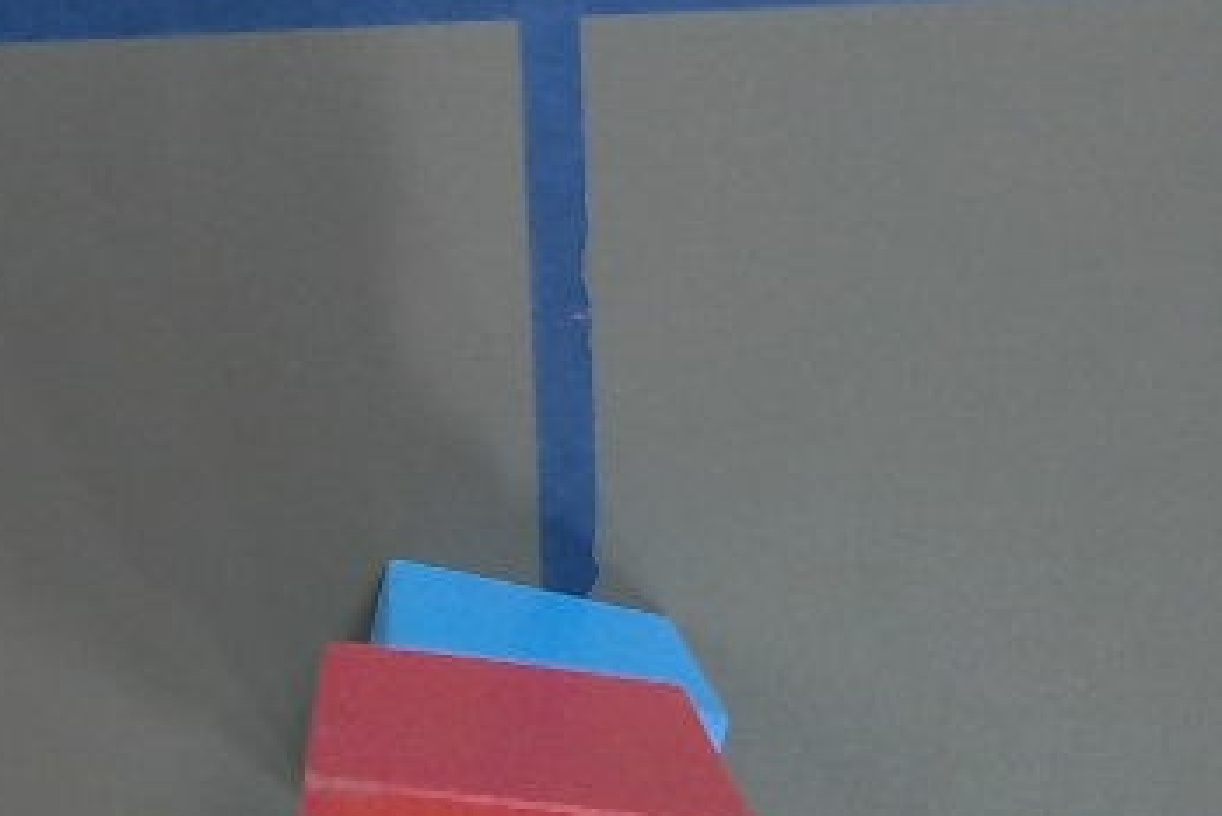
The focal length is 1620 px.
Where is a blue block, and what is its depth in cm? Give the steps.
Position in the image: (439, 611)
Edge pixels: (384, 588), (712, 688)
Size in pixels = sqrt((712 - 384)^2 + (688 - 588)^2) = 343 px
Actual size ≈ 5.3 cm
Depth = focal length * actual size / size in pixels = 1620 * 5.3 / 343 = 25.0 cm
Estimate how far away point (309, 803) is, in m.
0.172
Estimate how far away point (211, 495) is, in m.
0.269
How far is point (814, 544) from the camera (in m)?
0.274
